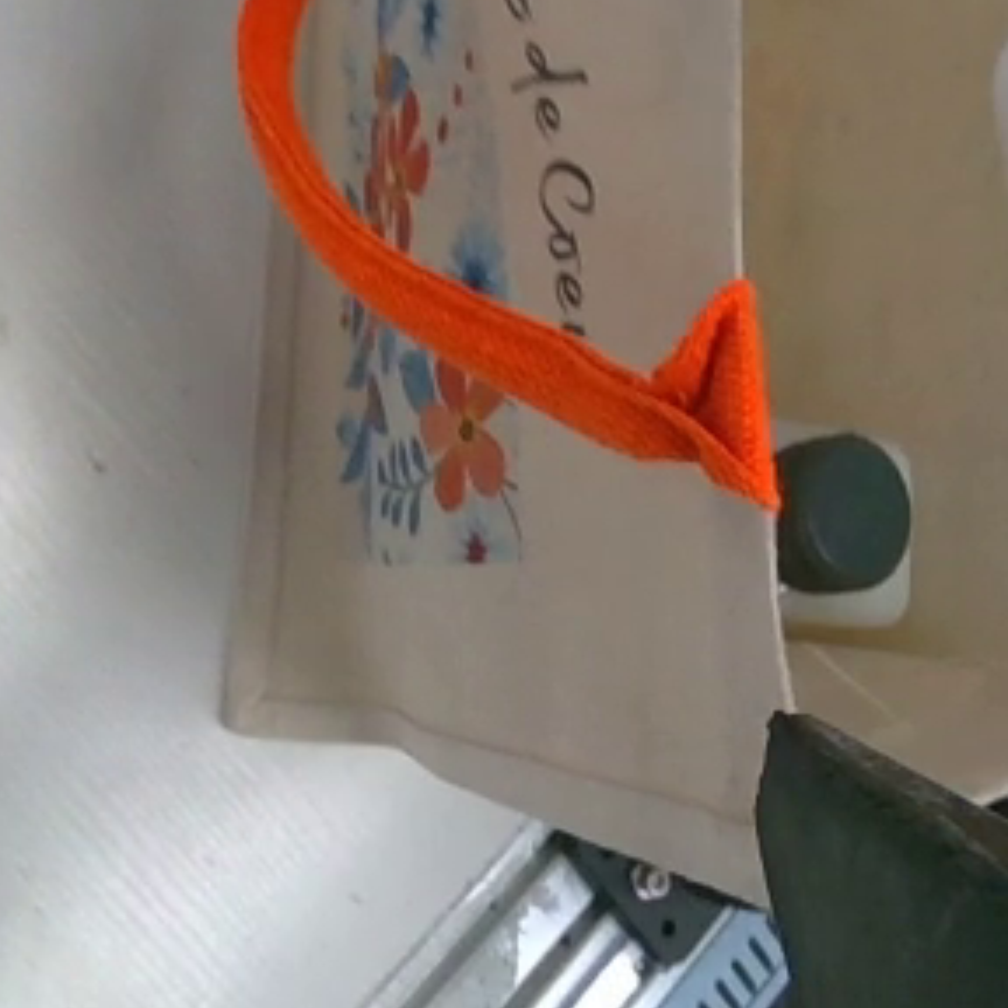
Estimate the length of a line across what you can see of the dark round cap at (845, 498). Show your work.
Actual size ≈ 3.4 cm
Opposite edges: (845, 435), (845, 593)
Size in pixels = 593 − 435 = 158 px
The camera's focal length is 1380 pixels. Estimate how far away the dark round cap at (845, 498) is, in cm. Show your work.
Distance = focal length × actual size ÷ size in pixels = 1380 × 3.4 ÷ 158 = 29.7 cm
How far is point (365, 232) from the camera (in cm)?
26.0
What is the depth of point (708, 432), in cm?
20.0
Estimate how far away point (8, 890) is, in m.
0.394
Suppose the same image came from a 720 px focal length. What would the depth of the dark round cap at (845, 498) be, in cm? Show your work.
Distance = focal length × actual size ÷ size in pixels = 720 × 3.4 ÷ 158 = 15.5 cm
